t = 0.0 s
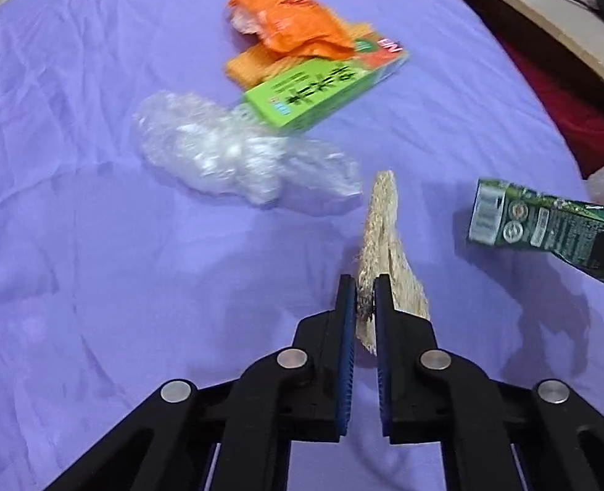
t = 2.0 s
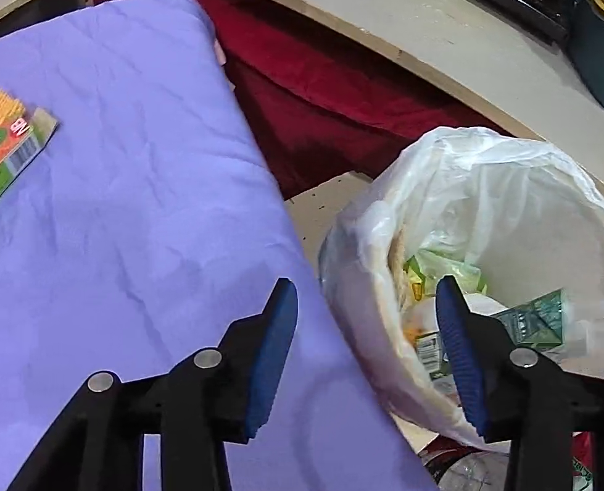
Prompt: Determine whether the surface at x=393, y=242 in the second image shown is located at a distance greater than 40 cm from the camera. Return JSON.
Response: {"estimate": false}

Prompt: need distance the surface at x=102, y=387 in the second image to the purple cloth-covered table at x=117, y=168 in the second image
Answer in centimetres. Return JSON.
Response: {"estimate_cm": 22.5}

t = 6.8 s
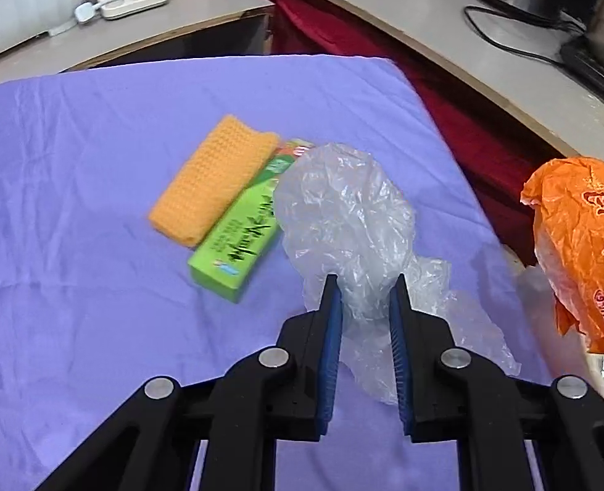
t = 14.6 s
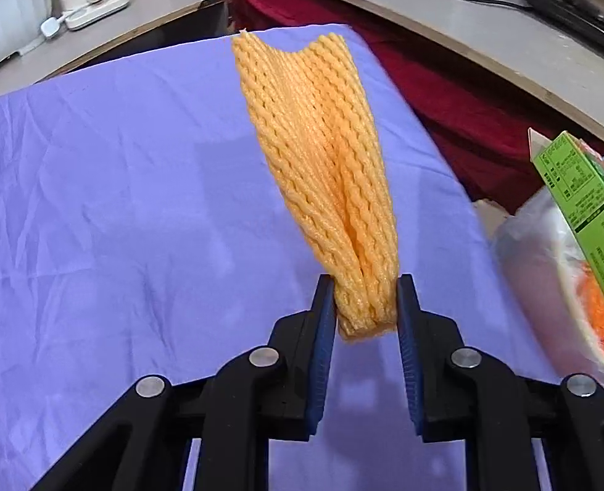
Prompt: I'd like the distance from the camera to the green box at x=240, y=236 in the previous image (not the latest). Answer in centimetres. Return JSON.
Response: {"estimate_cm": 27.7}

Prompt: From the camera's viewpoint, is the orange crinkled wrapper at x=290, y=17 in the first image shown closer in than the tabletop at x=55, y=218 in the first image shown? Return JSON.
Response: {"estimate": false}

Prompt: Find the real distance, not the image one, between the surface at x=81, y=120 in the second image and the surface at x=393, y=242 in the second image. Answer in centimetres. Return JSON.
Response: {"estimate_cm": 27.1}

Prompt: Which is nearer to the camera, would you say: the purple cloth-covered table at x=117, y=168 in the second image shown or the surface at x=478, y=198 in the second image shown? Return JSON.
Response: {"estimate": "purple cloth-covered table at x=117, y=168 in the second image shown"}

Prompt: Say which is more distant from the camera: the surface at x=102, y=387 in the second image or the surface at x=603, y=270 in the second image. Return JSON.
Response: {"estimate": "surface at x=603, y=270 in the second image"}

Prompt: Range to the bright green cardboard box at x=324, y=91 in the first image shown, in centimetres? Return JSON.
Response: {"estimate_cm": 25.3}

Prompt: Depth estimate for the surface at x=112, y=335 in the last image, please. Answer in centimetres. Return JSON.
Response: {"estimate_cm": 24.4}

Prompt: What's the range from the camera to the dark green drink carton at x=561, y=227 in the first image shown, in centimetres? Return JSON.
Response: {"estimate_cm": 17.2}

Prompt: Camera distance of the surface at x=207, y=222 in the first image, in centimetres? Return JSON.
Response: {"estimate_cm": 22.9}

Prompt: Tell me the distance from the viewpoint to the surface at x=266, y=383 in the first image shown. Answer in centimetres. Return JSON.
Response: {"estimate_cm": 7.4}

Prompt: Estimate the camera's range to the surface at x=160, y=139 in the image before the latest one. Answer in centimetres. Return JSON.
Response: {"estimate_cm": 35.6}

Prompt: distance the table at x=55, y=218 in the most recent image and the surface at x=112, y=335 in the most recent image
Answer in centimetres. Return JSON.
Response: {"estimate_cm": 13.1}

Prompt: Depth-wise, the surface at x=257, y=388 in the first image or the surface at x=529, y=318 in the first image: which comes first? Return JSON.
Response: {"estimate": "surface at x=257, y=388 in the first image"}

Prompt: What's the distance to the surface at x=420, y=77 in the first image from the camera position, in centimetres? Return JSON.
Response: {"estimate_cm": 31.6}

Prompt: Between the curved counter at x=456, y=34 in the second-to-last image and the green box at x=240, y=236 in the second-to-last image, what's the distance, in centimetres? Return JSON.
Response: {"estimate_cm": 47.4}

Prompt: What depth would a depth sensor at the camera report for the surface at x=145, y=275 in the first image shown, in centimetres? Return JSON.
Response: {"estimate_cm": 20.9}

